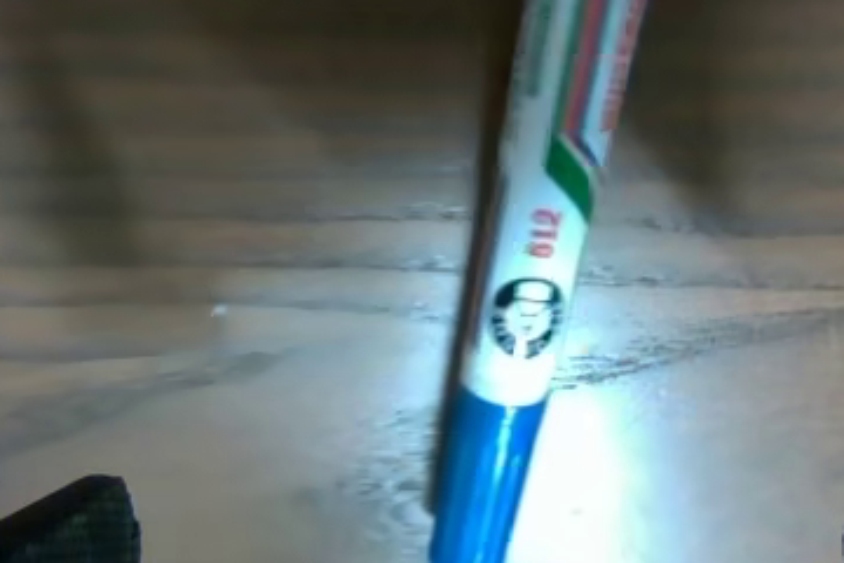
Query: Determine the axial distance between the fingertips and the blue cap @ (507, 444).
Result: About 24 millimetres
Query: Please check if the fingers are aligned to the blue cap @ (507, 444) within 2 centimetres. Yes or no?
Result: Yes
